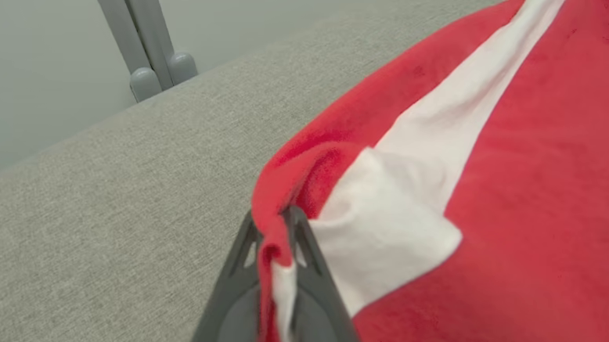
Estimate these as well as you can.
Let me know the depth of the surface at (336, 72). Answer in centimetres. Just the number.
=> 29.4
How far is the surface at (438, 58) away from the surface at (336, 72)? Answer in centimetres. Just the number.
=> 10.5
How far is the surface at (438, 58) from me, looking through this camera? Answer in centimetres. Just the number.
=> 20.0
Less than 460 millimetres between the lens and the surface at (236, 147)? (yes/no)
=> Yes
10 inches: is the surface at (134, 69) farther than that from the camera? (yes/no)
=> Yes
